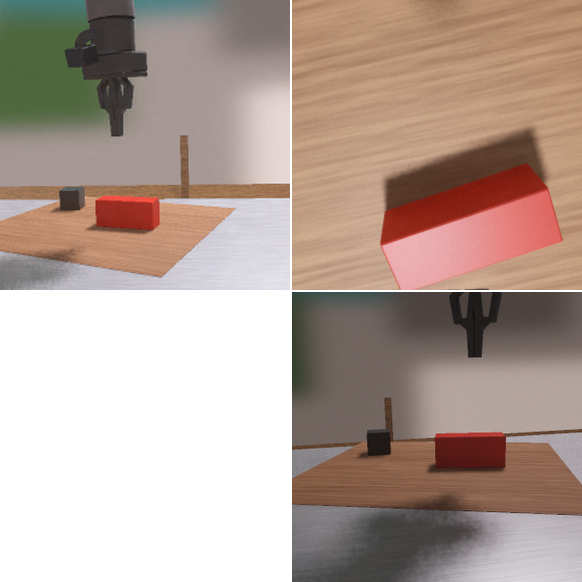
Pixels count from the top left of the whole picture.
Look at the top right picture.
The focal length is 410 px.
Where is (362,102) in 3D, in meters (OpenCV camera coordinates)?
(-0.044, -0.025, 0.239)

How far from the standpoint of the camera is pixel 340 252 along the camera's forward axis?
0.265 meters

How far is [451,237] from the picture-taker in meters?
0.219

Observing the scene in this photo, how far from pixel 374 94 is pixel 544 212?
11.7 centimetres

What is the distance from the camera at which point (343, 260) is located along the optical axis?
0.267 metres

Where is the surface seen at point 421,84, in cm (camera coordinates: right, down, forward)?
(-0.9, -3.6, 23.8)

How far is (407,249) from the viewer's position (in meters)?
0.219

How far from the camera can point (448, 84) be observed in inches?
9.43

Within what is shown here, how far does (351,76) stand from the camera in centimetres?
23.5

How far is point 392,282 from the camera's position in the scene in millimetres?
273

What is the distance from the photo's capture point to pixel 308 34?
0.227 metres

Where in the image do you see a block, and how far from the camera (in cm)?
[468,228], 21.8 cm
